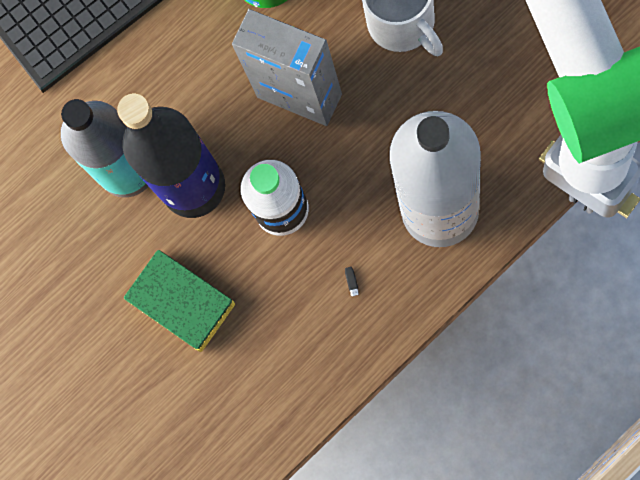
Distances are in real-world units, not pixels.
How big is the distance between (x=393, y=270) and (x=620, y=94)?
50.1cm

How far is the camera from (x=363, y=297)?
1.605 m

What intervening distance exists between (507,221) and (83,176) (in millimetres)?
494

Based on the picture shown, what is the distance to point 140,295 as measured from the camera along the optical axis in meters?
1.605

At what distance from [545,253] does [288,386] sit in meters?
0.906

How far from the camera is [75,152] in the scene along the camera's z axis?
1502 mm

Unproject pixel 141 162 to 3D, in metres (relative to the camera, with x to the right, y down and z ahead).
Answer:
(-0.181, -0.079, 1.449)

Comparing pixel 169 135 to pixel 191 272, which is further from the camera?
pixel 191 272

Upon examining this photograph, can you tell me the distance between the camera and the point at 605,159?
124.0 cm

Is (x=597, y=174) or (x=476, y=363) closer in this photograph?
(x=597, y=174)

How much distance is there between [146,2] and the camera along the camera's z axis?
169.1cm

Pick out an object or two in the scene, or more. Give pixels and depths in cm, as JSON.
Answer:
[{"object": "mug", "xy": [404, 31], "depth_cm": 159.7}]

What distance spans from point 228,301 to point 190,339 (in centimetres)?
6.0

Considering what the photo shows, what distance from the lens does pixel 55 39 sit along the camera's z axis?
5.546 ft

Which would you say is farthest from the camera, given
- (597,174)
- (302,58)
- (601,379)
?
(601,379)

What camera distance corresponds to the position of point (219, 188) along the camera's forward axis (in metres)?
1.619

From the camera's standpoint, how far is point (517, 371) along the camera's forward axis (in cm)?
235.1

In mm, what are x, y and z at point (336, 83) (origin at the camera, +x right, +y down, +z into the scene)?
(19, -176, 1605)
